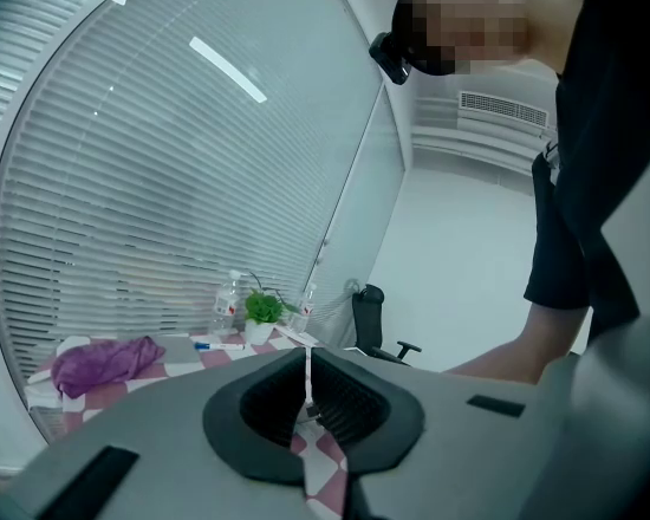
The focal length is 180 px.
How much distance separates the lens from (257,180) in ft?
1.66

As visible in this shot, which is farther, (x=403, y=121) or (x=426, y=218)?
(x=426, y=218)

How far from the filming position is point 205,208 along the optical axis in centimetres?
40.3

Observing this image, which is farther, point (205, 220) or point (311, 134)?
point (311, 134)

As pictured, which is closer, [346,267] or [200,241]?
[200,241]

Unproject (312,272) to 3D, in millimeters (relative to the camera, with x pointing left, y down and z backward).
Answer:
(66, 67, -955)

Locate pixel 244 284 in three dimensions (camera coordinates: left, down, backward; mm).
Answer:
(287, 87, -590)

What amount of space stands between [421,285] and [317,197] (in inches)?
64.73

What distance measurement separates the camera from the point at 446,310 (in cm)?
174.4

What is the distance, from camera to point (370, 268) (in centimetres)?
200.9

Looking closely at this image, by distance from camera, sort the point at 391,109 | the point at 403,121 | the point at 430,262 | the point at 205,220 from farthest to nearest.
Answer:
the point at 430,262
the point at 403,121
the point at 391,109
the point at 205,220

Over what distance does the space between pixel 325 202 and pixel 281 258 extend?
0.35 metres

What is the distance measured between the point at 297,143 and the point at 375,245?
4.722 feet

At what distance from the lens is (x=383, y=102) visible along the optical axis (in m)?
0.99

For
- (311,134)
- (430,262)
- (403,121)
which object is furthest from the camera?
(430,262)

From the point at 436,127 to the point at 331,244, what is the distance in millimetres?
1956

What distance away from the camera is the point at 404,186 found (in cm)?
201.5

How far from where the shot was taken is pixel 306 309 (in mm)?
743

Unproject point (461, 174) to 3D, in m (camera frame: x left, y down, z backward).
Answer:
(-1.639, -1.009, -1.757)

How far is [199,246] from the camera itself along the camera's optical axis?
1.376 ft

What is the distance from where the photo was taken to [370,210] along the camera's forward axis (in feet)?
4.57

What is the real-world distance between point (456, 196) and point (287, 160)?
207.2 centimetres

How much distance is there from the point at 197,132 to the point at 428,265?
214.7 centimetres
